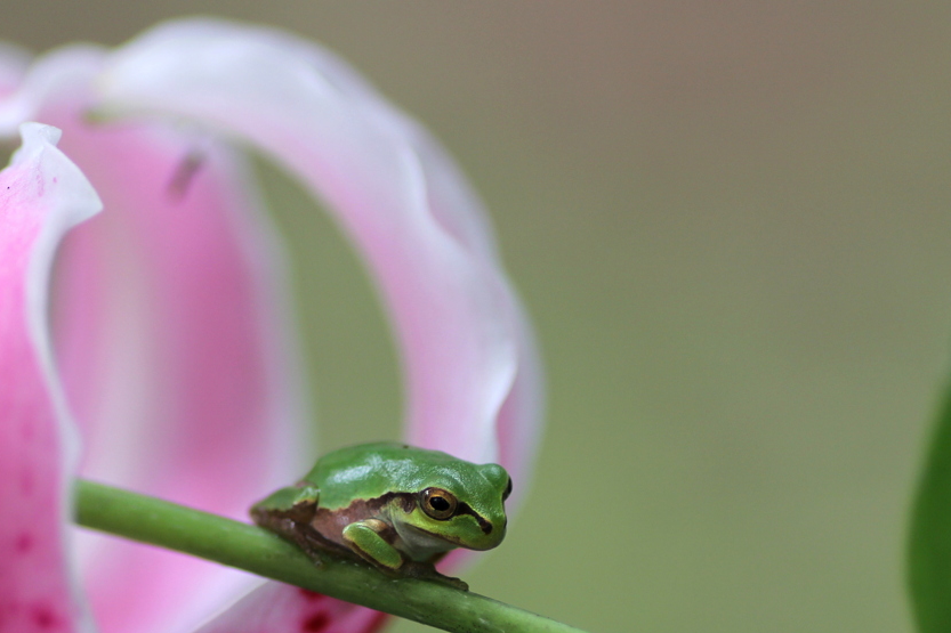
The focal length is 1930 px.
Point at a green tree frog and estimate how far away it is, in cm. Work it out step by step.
Position in the image: (392, 508)
Endpoints: (251, 510), (504, 505)
Size in pixels = √((504 − 251)² + (510 − 505)²) = 253 px
Real size ≈ 2.4 cm
Distance = focal length × real size ÷ size in pixels = 1930 × 2.4 ÷ 253 = 18.3 cm
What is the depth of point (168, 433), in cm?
26.9
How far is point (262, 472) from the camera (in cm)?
26.5
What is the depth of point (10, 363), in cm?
15.7
